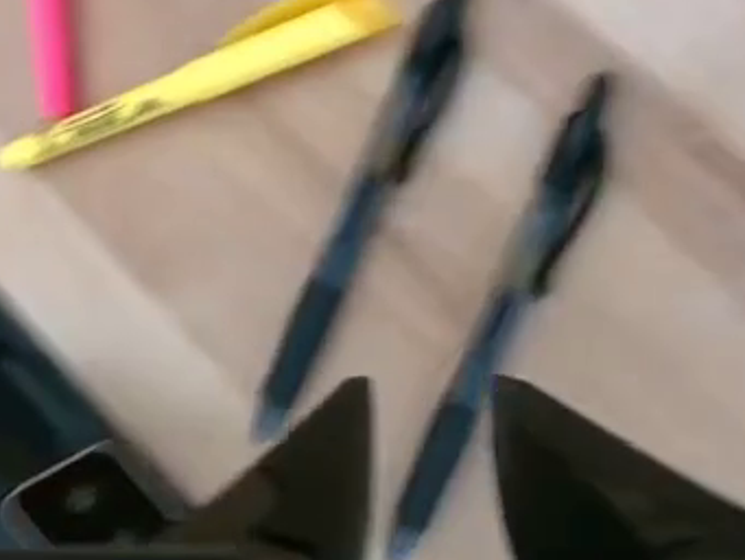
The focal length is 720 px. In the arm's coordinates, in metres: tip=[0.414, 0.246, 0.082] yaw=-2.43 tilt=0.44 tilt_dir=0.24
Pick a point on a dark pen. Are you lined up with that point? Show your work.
Dark pen: pixel (418, 95)
Going straight down, the gripper lands at: (522, 312)
Error right in the picture ≈ -0.027 m
Error up in the picture ≈ 0.052 m
Picture right, in the arm's axes = (cos(yaw), sin(yaw)) = (cos(-2.43), sin(-2.43)) = (-0.757, -0.653)
Picture up, in the arm's axes = (-sin(yaw), cos(yaw)) = (0.653, -0.757)
Move = error right × picture right + error up × picture up = -0.027 × (-0.757, -0.653) + 0.052 × (0.653, -0.757) = (0.054, -0.022) m
New position = tip + move = (0.414, 0.246) + (0.054, -0.022) = (0.468, 0.224) m
Length of the move = √(0.054² + (-0.022)²) = 0.058 m
Lined up (within 0.02 m)? 0.058 ≥ 0.02, so no
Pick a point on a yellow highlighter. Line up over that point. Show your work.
Yellow highlighter: pixel (337, 14)
Going straight down, the gripper lands at: (522, 312)
Error right in the picture ≈ -0.046 m
Error up in the picture ≈ 0.071 m
Picture right, in the arm's axes = (cos(yaw), sin(yaw)) = (cos(-2.43), sin(-2.43)) = (-0.757, -0.653)
Picture up, in the arm's axes = (-sin(yaw), cos(yaw)) = (0.653, -0.757)
Move = error right × picture right + error up × picture up = -0.046 × (-0.757, -0.653) + 0.071 × (0.653, -0.757) = (0.081, -0.024) m
New position = tip + move = (0.414, 0.246) + (0.081, -0.024) = (0.495, 0.222) m
Length of the move = √(0.081² + (-0.024)²) = 0.084 m
Lined up before the move (within 0.02 m)? 0.084 ≥ 0.02, so no
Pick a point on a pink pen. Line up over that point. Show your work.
Pink pen: pixel (49, 25)
Going straight down, the gripper lands at: (522, 312)
Error right in the picture ≈ -0.138 m
Error up in the picture ≈ 0.076 m
Picture right, in the arm's axes = (cos(yaw), sin(yaw)) = (cos(-2.43), sin(-2.43)) = (-0.757, -0.653)
Picture up, in the arm's axes = (-sin(yaw), cos(yaw)) = (0.653, -0.757)
Move = error right × picture right + error up × picture up = -0.138 × (-0.757, -0.653) + 0.076 × (0.653, -0.757) = (0.154, 0.033) m
New position = tip + move = (0.414, 0.246) + (0.154, 0.033) = (0.568, 0.279) m
Length of the move = √(0.154² + 0.033²) = 0.157 m
Lined up before the move (within 0.02 m)? 0.157 ≥ 0.02, so no
